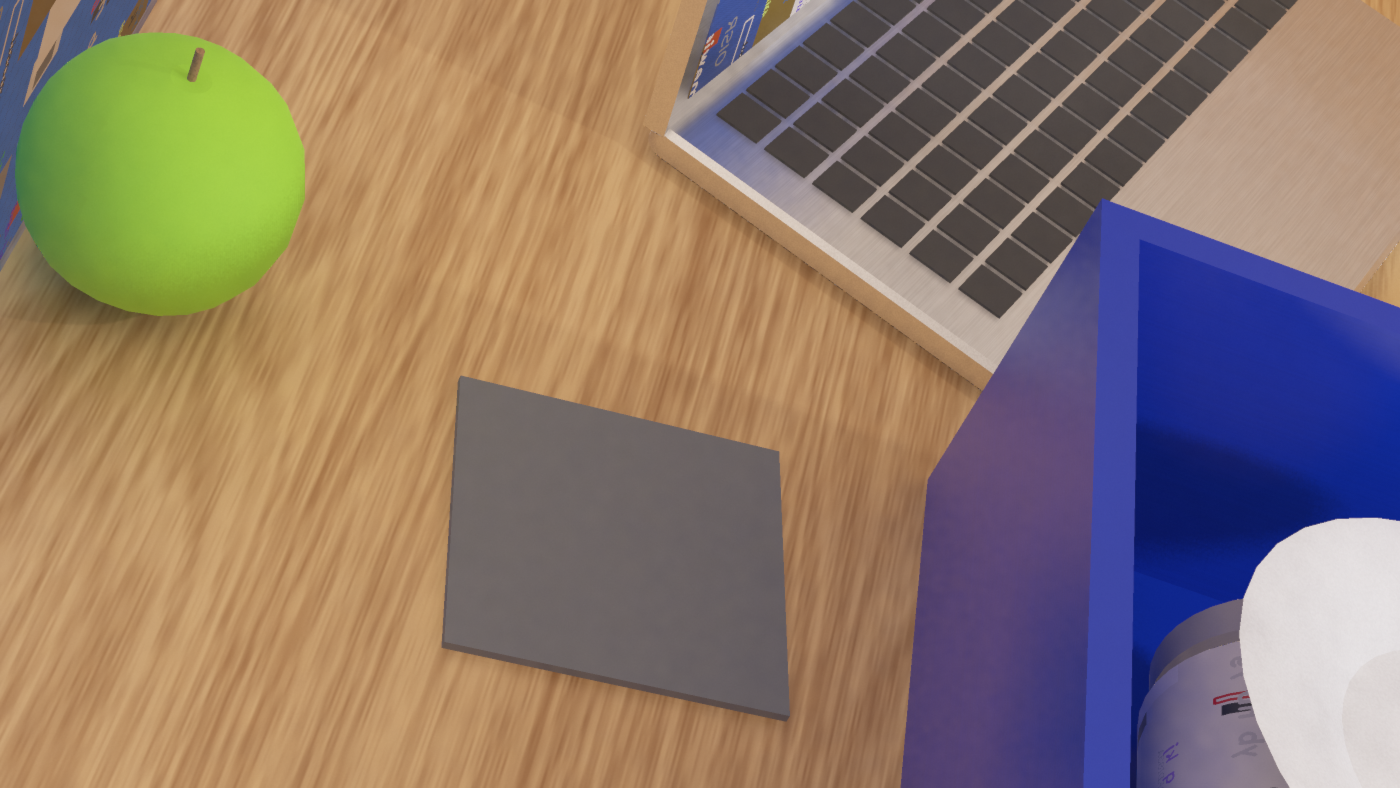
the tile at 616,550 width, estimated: 0.10 m
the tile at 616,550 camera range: 0.82 m
